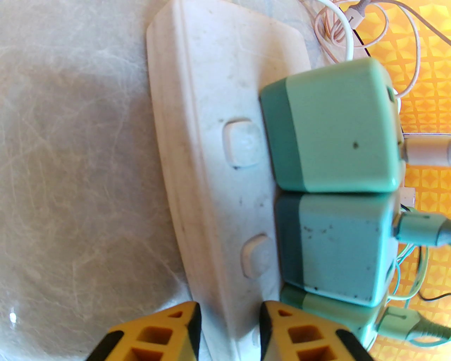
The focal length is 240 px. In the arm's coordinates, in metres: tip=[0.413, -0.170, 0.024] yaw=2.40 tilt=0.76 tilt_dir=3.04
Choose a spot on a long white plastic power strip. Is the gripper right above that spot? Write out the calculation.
Long white plastic power strip: at (213, 51)
Going straight down, the gripper lands at: (210, 297)
Gap right in the picture ≈ -0.011 m
Gap up in the picture ≈ 0.092 m
Picture right, in the arm's axes = (cos(yaw), sin(yaw)) = (cos(2.40), sin(2.40)) = (-0.737, 0.675)
Picture up, in the arm's axes = (-sin(yaw), cos(yaw)) = (-0.675, -0.737)
Move = gap right * picture right + gap up * picture up = -0.011 * (-0.737, 0.675) + 0.092 * (-0.675, -0.737) = (-0.054, -0.075) m
Goal = tip + move = (0.413, -0.170) + (-0.054, -0.075) = (0.359, -0.245) m
Distance to move = sqrt((-0.054)^2 + (-0.075)^2) = 0.092 m
Lined up (within 0.02 m)? 0.092 >= 0.02, so no
